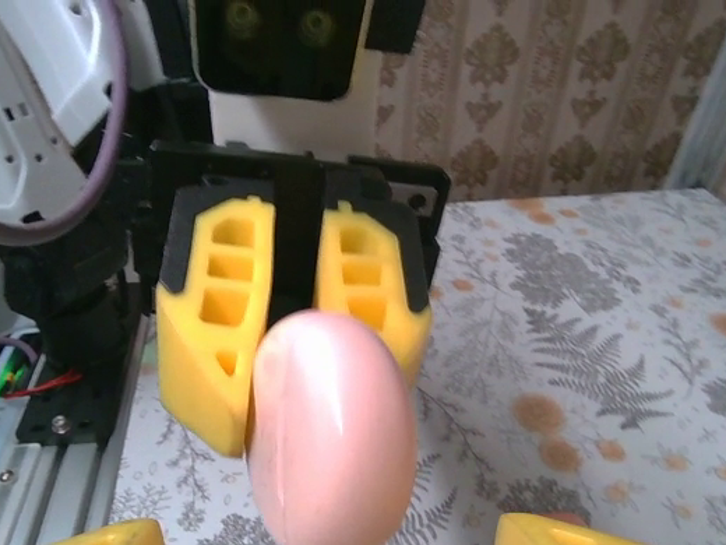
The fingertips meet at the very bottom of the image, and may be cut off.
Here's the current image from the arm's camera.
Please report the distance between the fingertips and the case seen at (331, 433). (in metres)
0.02

